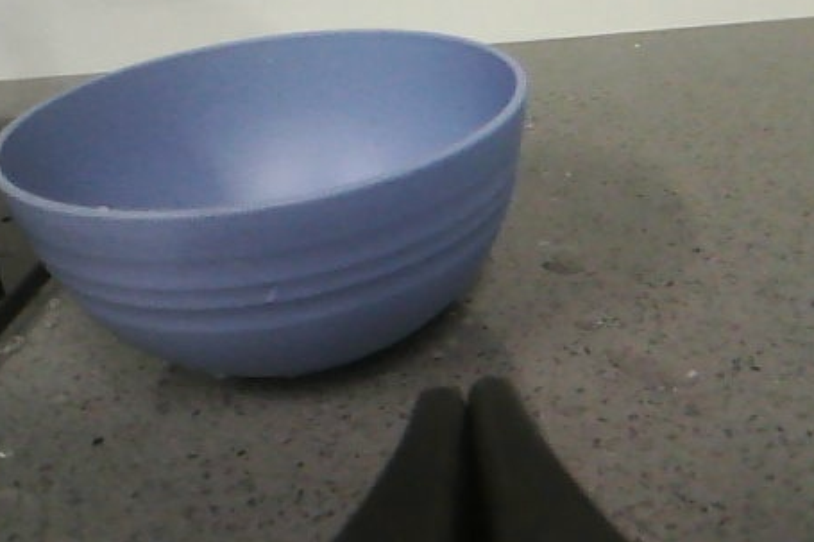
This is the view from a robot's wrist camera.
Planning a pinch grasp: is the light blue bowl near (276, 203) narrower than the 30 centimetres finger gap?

yes

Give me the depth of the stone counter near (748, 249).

roughly 29.6 centimetres

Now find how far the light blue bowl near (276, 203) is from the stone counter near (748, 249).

roughly 17.4 centimetres

